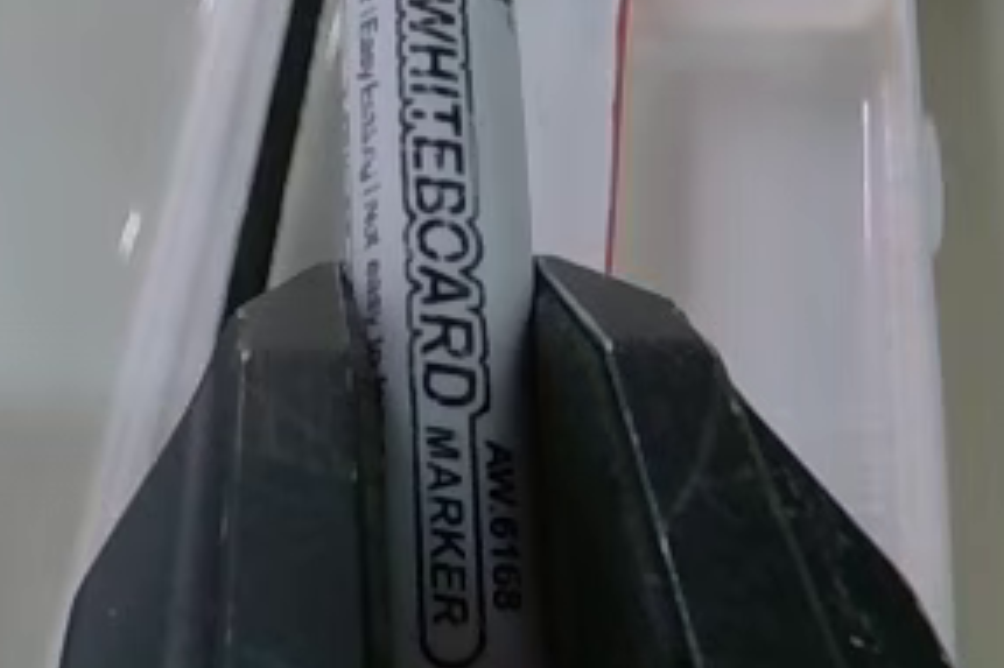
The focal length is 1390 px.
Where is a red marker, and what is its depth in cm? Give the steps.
Pixel: (432, 47)
Endpoints: (347, 249), (528, 239)
Size in pixels = sqrt((528 - 347)^2 + (249 - 239)^2) = 181 px
Physical size ≈ 1.2 cm
Depth = focal length * physical size / size in pixels = 1390 * 1.2 / 181 = 9.2 cm
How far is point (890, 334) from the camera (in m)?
0.171
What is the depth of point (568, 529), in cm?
7.8
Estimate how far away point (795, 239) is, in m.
0.180
